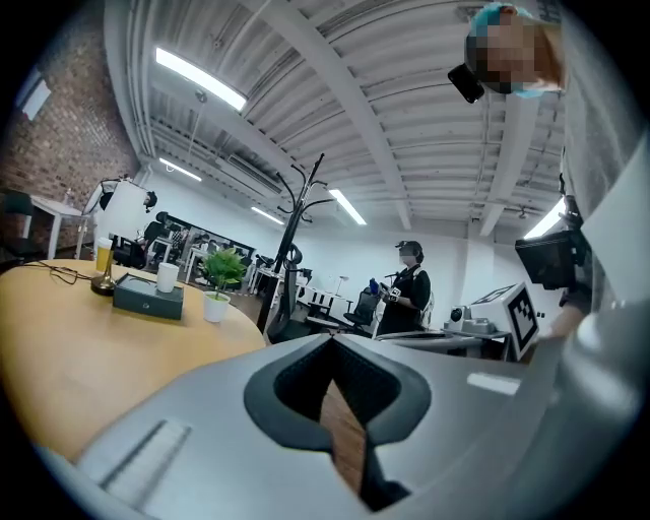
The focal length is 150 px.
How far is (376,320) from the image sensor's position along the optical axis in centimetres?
319.4

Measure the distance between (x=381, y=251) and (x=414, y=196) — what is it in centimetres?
149.4

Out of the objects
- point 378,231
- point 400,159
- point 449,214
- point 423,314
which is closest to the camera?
point 423,314

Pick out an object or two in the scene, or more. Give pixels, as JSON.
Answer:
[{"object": "dark box", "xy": [148, 298]}, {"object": "round table", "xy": [61, 345]}, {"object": "potted plant", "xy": [221, 282]}]

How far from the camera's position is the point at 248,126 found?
5.955 feet

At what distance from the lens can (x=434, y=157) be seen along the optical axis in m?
1.653

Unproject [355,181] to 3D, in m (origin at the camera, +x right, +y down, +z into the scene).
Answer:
(0.529, -1.527, 2.805)

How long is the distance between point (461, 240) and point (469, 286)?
1018 millimetres

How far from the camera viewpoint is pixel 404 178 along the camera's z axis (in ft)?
7.465

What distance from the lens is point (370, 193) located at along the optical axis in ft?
9.970

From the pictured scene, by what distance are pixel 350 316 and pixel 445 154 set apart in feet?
10.679

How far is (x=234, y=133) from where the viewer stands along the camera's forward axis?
173.4cm

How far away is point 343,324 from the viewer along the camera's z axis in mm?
3575

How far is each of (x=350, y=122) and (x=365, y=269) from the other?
3.040 metres

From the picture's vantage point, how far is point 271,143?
85.96 inches

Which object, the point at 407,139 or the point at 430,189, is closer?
the point at 407,139

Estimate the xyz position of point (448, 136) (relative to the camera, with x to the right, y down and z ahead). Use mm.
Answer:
(1426, -1466, 1257)

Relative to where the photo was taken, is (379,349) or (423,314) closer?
(379,349)
